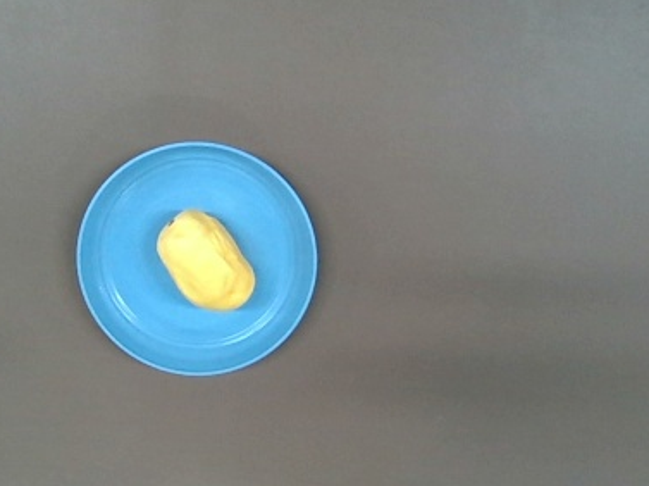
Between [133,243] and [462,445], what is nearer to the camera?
[133,243]

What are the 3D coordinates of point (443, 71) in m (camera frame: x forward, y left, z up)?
(0.560, -0.095, 0.139)

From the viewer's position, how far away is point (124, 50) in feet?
1.735

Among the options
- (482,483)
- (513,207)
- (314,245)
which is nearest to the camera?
(314,245)

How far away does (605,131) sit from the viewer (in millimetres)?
584

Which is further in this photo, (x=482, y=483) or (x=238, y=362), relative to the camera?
(x=482, y=483)

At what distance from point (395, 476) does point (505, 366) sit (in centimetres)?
14.4

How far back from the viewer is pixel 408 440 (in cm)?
61.6

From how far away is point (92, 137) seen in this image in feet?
1.764

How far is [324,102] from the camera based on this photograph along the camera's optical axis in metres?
0.554

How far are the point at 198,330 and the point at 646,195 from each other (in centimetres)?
40.0

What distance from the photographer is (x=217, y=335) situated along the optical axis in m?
0.571

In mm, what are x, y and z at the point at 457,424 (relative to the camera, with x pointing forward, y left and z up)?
(617, -120, -166)

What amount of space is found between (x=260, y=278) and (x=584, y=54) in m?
0.322

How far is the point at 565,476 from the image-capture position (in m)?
0.637

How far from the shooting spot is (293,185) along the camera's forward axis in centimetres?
56.3

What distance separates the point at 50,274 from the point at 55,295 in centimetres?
1.9

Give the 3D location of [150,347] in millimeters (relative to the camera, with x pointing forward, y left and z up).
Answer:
(562, 150, -90)

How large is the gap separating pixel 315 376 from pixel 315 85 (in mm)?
252

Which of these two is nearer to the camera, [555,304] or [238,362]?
[238,362]

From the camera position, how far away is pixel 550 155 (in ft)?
1.909

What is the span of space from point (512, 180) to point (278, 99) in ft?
0.685

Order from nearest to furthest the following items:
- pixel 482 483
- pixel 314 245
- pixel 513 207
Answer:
pixel 314 245
pixel 513 207
pixel 482 483
